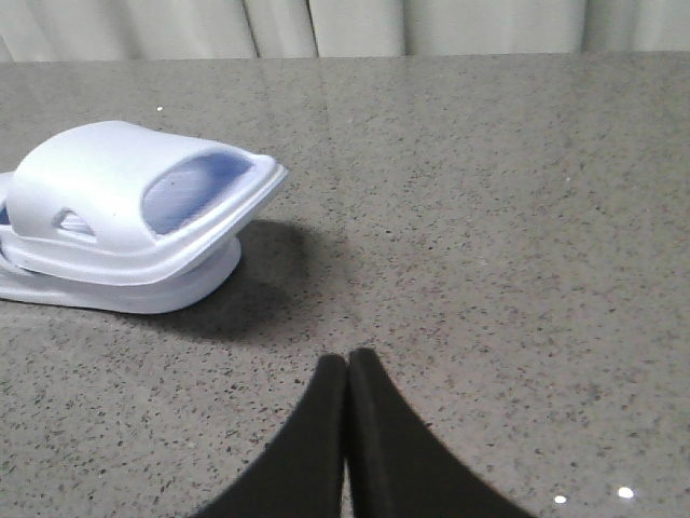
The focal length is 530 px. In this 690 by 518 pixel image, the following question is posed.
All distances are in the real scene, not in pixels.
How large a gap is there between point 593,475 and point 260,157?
20.6 centimetres

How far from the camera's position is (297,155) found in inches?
16.78

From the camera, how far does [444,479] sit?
0.223 feet

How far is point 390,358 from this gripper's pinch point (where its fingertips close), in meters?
0.15

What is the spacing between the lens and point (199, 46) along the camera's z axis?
0.63 meters

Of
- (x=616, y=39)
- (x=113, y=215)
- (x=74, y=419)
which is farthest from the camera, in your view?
(x=616, y=39)

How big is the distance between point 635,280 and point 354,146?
0.23 m

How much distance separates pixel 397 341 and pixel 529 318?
68mm

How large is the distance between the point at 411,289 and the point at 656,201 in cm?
16.3

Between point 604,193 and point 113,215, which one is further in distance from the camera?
point 604,193

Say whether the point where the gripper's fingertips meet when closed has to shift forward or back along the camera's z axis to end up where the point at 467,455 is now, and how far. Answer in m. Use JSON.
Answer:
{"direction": "forward", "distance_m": 0.102}

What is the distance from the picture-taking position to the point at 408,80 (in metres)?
0.51

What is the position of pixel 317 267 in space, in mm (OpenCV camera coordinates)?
(-19, 12, 321)

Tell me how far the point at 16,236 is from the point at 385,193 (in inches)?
8.74

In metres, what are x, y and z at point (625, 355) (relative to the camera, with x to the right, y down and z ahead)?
(0.127, 0.049, 0.245)

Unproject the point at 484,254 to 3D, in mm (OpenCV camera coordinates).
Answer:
(79, 4, 309)

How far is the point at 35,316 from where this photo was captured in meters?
0.32

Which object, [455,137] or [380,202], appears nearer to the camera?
[380,202]

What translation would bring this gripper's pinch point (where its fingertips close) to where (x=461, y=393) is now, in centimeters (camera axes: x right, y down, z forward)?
(5.1, 3.4, 12.4)

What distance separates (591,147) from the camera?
0.38 metres

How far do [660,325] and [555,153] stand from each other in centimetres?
16.1

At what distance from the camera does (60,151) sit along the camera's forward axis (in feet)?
0.85

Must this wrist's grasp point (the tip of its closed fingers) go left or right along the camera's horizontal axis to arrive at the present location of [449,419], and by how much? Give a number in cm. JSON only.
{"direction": "right", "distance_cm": 4.3}

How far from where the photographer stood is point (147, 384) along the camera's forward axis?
0.27 metres

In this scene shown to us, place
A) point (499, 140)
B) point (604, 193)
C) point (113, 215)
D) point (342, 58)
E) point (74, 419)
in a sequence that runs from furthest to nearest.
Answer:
1. point (342, 58)
2. point (499, 140)
3. point (604, 193)
4. point (74, 419)
5. point (113, 215)

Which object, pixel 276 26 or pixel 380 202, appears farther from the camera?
pixel 276 26

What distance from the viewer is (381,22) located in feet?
1.74
